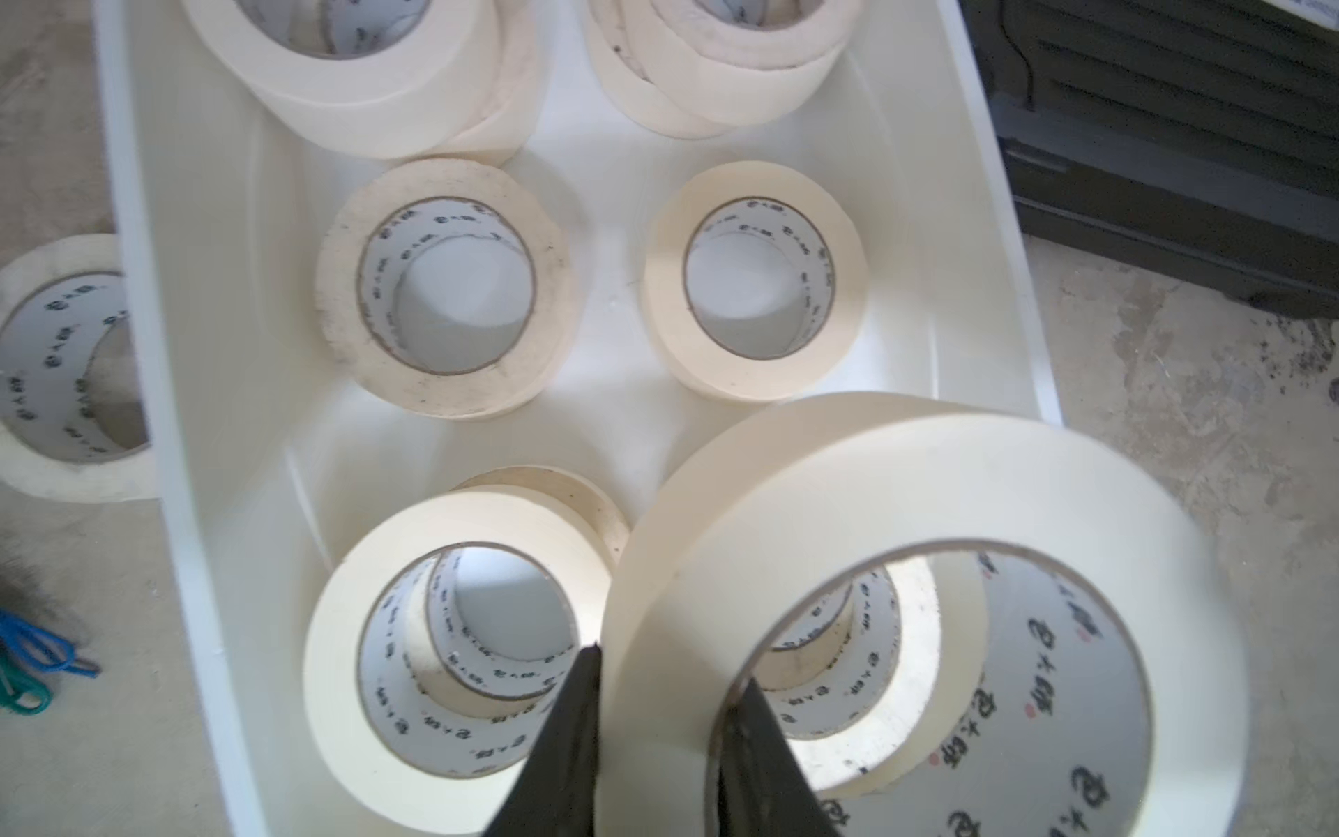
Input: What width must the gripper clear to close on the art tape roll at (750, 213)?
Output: Something like 115 millimetres.
